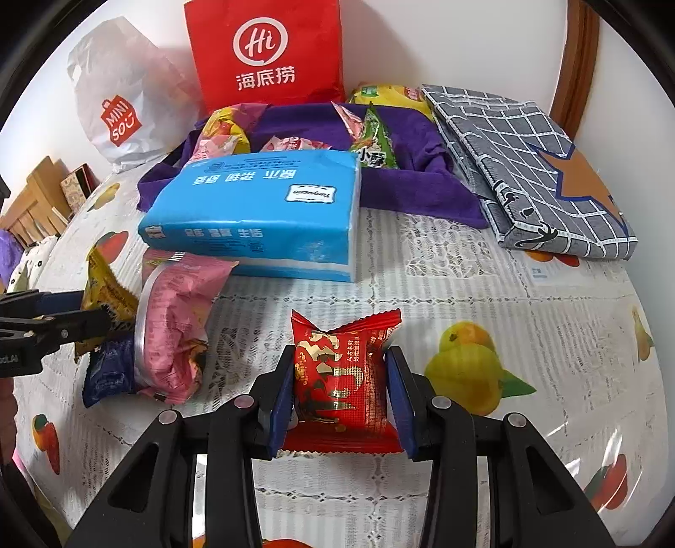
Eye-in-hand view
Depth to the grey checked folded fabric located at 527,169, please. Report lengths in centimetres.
Maybe 23.4 centimetres.

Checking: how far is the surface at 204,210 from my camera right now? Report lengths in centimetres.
Roughly 14.0 centimetres from the viewpoint.

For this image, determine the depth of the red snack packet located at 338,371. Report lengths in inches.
About 3.9 inches from the camera.

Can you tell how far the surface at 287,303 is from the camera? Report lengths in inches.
Depth: 6.6 inches.

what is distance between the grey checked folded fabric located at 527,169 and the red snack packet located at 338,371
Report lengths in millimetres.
They're about 319 millimetres apart.

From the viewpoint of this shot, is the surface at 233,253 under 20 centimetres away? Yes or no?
Yes.

